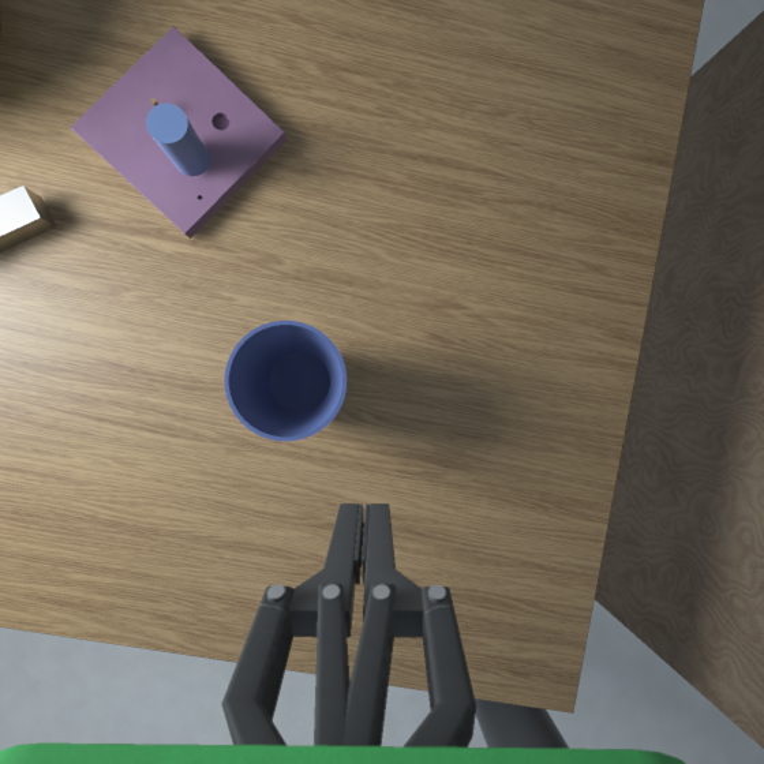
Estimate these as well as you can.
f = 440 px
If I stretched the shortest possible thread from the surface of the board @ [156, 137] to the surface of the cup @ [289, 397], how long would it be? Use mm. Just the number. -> 126
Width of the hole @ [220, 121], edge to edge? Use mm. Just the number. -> 15
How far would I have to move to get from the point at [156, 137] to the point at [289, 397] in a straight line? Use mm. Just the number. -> 223
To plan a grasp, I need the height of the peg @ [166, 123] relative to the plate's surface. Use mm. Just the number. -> 51
